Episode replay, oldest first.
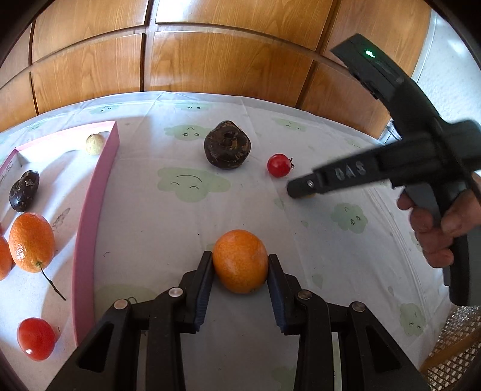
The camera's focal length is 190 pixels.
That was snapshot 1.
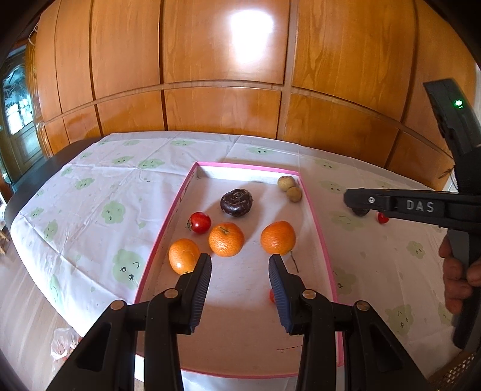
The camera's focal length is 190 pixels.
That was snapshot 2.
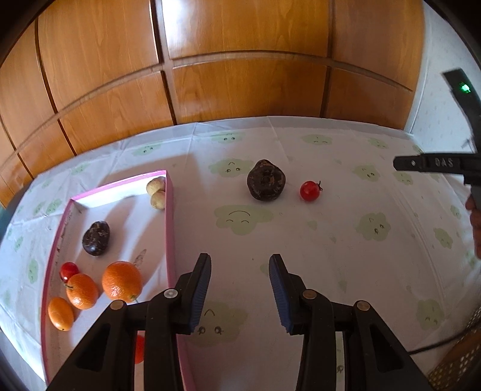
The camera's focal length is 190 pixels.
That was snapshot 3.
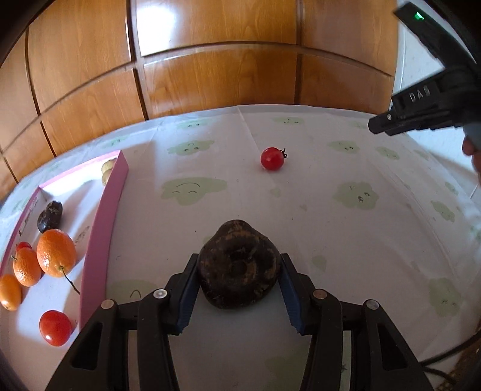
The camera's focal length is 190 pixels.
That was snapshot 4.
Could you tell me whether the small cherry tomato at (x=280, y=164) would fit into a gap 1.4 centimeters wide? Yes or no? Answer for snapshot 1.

No

